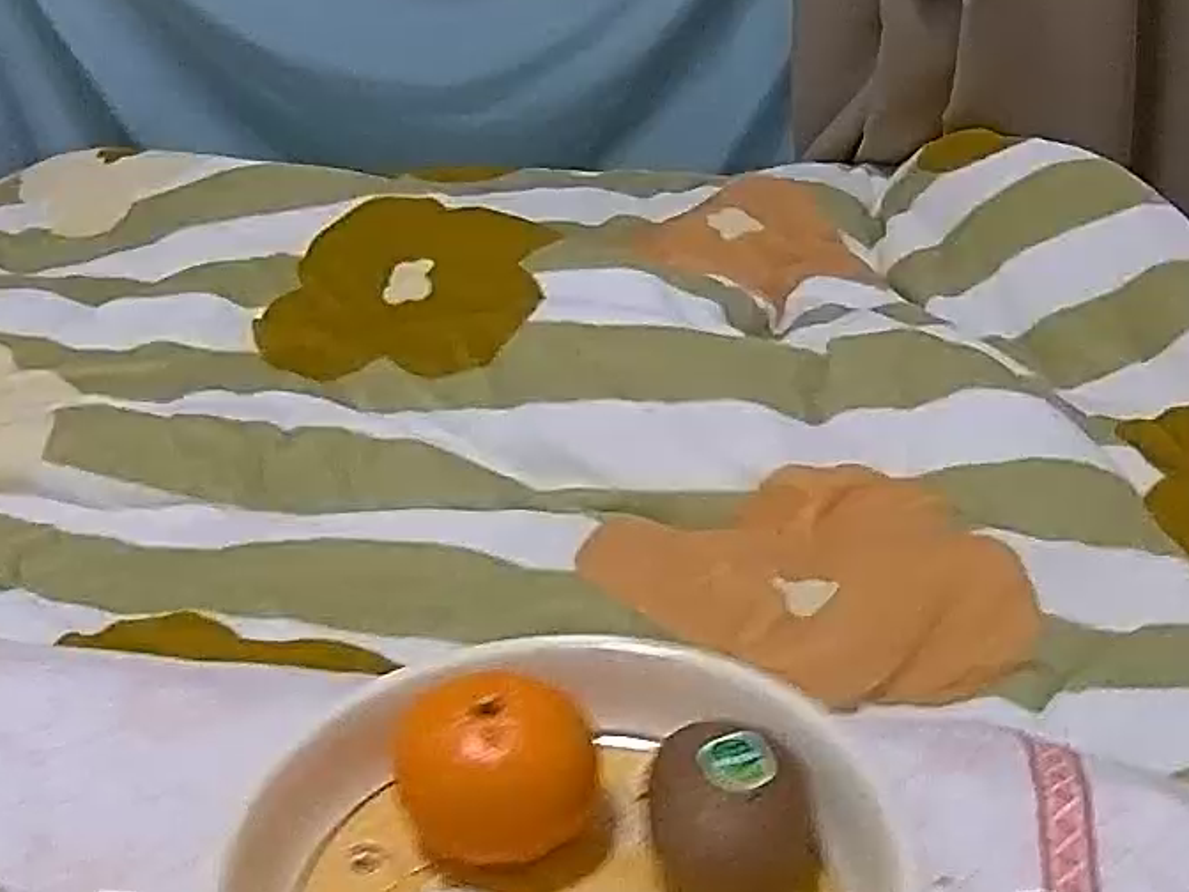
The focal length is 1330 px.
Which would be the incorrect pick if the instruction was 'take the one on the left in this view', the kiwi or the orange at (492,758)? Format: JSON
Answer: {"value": "the kiwi"}
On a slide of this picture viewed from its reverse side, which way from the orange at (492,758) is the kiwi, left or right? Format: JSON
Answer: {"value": "left"}
